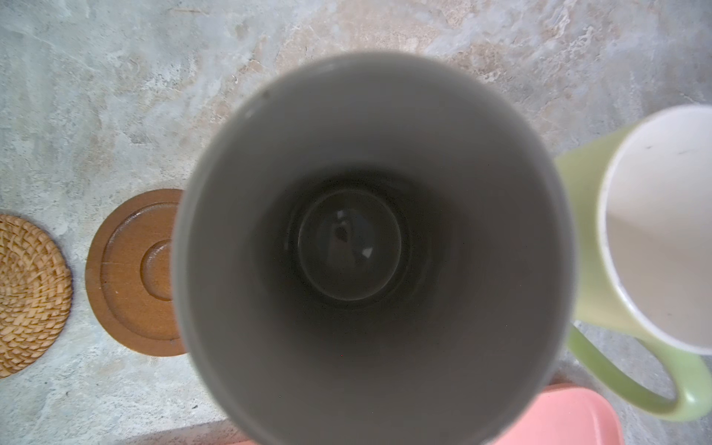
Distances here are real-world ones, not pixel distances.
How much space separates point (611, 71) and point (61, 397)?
496 mm

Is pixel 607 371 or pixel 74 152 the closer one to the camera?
pixel 607 371

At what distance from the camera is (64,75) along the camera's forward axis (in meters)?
0.190

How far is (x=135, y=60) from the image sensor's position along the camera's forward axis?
0.193 meters

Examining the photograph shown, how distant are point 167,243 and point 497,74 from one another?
29.0 cm

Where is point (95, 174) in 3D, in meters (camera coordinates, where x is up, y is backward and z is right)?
(0.045, -0.187, -0.186)

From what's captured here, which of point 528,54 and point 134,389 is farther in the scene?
point 528,54

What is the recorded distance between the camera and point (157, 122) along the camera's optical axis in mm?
191

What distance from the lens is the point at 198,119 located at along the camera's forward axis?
7.60 inches

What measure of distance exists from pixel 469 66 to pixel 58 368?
38.2 cm

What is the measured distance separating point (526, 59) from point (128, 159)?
331 mm

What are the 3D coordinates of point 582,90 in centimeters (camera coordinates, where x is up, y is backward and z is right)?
(11.7, -21.3, 20.3)

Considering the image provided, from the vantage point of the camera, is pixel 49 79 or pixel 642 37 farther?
pixel 642 37

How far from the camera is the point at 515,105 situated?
208 mm

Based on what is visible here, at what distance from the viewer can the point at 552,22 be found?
0.215 metres

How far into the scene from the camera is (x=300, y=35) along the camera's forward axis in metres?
0.201

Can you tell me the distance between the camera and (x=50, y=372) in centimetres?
17.7
